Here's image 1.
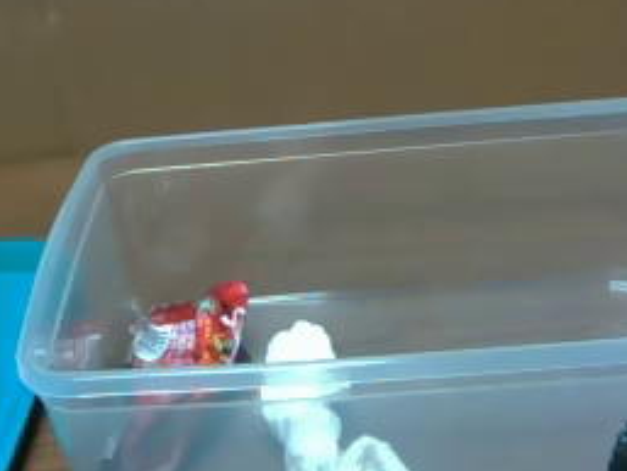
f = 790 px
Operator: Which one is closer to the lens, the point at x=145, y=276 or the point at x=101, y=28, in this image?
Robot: point at x=145, y=276
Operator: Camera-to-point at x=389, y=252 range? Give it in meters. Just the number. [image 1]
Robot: 0.443
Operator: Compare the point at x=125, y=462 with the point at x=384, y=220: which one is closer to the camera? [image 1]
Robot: point at x=125, y=462
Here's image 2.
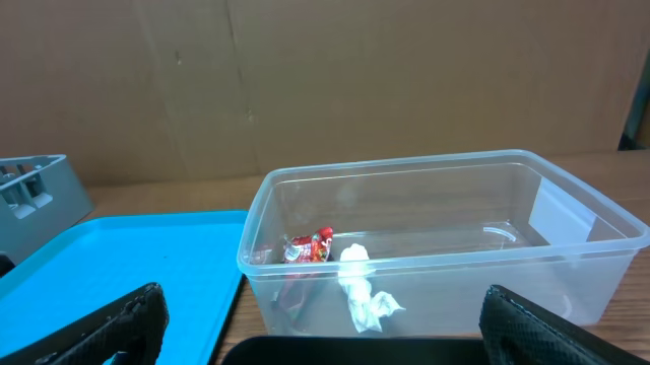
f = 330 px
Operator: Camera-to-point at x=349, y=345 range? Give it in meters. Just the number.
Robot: 0.252
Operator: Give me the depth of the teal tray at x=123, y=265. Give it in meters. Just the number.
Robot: 0.426
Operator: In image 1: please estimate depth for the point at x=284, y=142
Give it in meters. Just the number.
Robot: 0.403
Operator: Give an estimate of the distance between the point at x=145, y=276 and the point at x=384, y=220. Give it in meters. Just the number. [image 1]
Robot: 0.131
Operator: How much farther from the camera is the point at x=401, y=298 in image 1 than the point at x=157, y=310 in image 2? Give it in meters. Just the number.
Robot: 0.357
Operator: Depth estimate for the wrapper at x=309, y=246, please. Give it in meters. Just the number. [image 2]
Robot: 0.393
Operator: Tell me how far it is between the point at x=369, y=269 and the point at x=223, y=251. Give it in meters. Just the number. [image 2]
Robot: 0.247
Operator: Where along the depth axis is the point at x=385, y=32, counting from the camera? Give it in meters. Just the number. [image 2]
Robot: 0.533
